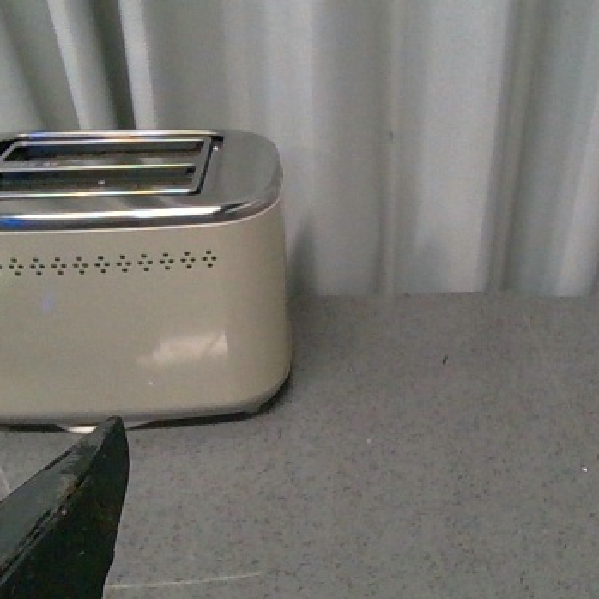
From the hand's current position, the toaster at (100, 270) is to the left.
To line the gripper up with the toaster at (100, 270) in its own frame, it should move 6.3 in to the left and 5.5 in down.
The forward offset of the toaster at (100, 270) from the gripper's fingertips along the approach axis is 11.9 in.
